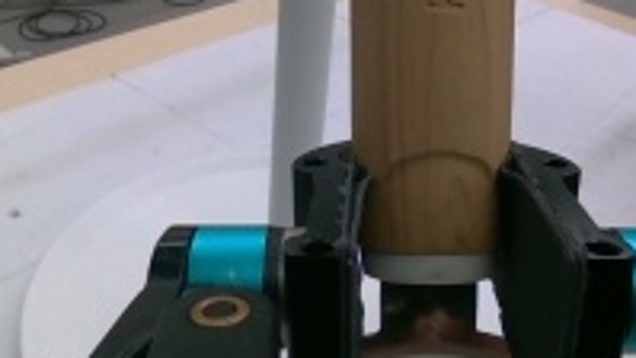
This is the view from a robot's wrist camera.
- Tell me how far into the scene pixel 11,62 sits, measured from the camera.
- 170.2 centimetres.
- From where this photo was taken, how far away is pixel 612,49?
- It's roughly 58.1 centimetres from the lens.
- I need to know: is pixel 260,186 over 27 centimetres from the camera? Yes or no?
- Yes
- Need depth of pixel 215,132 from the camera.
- The depth is 41.9 centimetres.
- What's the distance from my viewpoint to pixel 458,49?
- About 8.1 centimetres.
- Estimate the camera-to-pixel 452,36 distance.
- 8.0 centimetres.
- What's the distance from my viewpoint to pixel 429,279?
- Its depth is about 8.8 centimetres.
